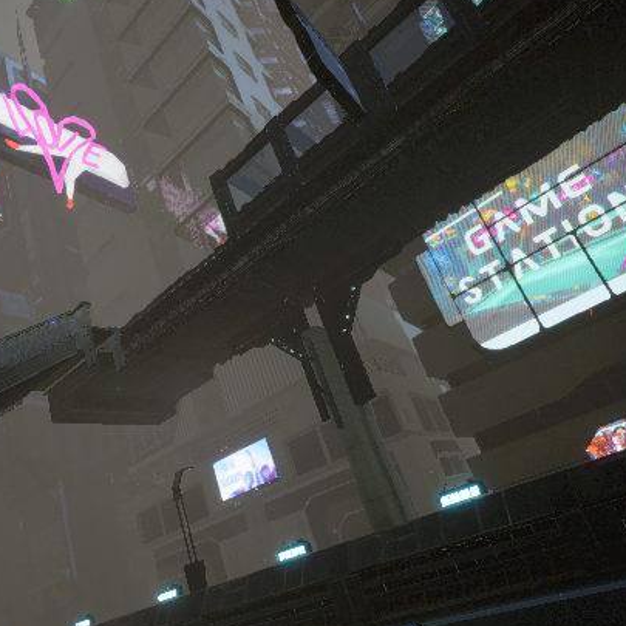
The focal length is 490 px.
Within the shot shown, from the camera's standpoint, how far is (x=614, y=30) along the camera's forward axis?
13.5 m

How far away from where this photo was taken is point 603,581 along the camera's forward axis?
9564mm

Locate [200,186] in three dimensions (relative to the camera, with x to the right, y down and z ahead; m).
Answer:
(-9.46, -10.20, 41.73)

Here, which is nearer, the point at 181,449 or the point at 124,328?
the point at 124,328

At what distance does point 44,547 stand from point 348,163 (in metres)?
46.7

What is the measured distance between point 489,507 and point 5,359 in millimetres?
15159

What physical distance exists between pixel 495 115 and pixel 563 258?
8714 millimetres

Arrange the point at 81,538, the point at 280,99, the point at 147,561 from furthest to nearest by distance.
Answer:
1. the point at 280,99
2. the point at 81,538
3. the point at 147,561

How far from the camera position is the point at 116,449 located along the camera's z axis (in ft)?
146

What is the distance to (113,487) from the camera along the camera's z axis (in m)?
43.9

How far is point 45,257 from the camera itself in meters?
53.9

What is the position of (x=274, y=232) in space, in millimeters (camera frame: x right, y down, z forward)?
(-1317, -2507, 16399)

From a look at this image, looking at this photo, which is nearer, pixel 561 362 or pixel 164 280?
pixel 561 362

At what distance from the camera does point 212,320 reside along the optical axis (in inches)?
742

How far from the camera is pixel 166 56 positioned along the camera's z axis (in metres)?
47.6

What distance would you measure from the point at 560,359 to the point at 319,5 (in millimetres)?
25944

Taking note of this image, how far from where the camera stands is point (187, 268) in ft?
131

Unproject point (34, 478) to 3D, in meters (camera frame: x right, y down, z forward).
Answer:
(-25.74, 15.27, 42.25)

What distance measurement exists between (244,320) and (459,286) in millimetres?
9811

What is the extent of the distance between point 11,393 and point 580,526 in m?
17.2

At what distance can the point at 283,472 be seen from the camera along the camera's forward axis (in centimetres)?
3100

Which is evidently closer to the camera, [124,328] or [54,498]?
[124,328]

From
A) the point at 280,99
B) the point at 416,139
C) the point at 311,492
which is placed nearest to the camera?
the point at 416,139
